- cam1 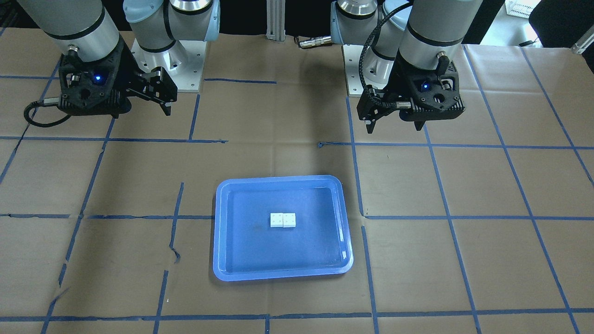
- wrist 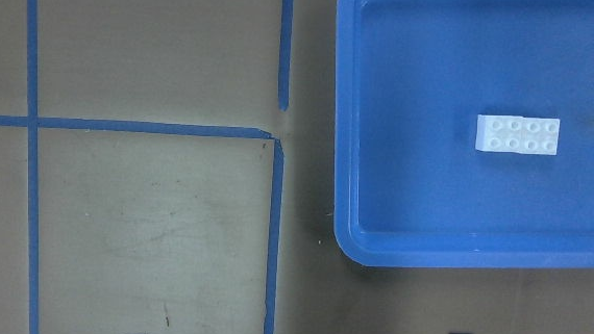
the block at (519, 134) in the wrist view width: 3.3 centimetres
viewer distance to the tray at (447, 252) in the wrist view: 43.8 centimetres
